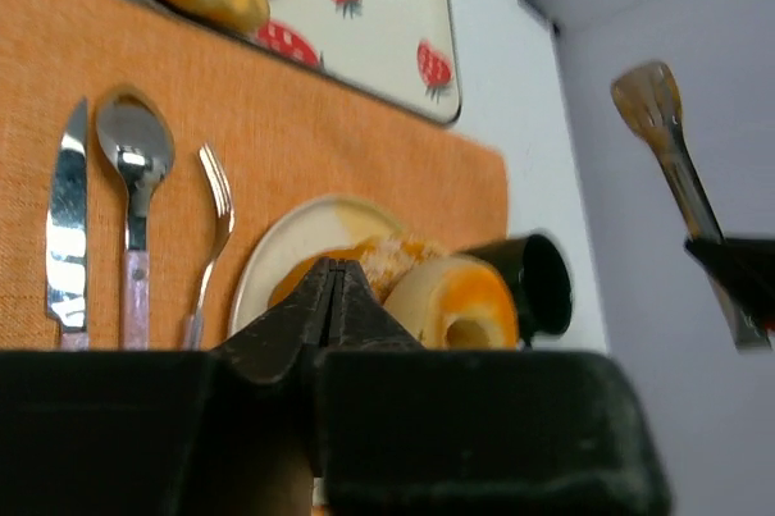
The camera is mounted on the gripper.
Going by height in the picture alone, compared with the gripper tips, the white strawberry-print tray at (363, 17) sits higher.
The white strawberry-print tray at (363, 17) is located 37.0 centimeters from the end effector's fingertips.
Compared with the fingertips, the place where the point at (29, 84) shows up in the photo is higher.
